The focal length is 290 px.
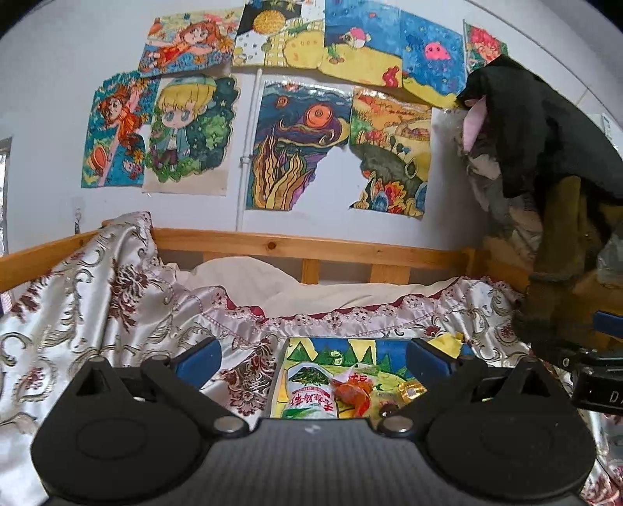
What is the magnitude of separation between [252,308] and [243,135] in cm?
46.8

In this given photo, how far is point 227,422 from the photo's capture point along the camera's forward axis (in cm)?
5.9

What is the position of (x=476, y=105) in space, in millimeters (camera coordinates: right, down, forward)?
(418, -425, 567)

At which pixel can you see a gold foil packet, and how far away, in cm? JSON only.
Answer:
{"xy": [410, 390], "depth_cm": 38.6}

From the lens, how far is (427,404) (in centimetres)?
6.7

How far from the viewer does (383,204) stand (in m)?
0.805

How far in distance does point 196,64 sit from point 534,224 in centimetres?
98.8

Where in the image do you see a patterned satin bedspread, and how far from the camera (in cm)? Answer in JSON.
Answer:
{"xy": [97, 303], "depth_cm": 36.4}

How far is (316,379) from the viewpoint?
0.432 metres

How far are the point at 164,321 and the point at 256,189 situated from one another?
1.417 ft

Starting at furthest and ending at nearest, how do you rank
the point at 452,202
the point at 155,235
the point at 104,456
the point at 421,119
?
the point at 452,202 > the point at 421,119 > the point at 155,235 > the point at 104,456

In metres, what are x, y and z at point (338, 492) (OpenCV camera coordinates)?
(0.004, 0.040, 0.040)

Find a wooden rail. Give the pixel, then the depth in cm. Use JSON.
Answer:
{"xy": [312, 249], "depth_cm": 74.4}

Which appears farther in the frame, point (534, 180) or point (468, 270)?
point (468, 270)

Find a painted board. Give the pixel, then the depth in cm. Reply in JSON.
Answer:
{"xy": [389, 346], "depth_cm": 54.8}

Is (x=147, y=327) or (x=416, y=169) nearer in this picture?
(x=147, y=327)

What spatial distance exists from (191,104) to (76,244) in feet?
1.593

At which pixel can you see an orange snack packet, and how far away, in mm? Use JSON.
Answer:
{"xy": [352, 390], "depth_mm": 399}

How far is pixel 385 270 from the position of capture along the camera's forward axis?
2.558 feet

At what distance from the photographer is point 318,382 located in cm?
42.4

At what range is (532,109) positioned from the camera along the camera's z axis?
41.0 cm

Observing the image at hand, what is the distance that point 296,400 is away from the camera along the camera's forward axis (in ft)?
1.284
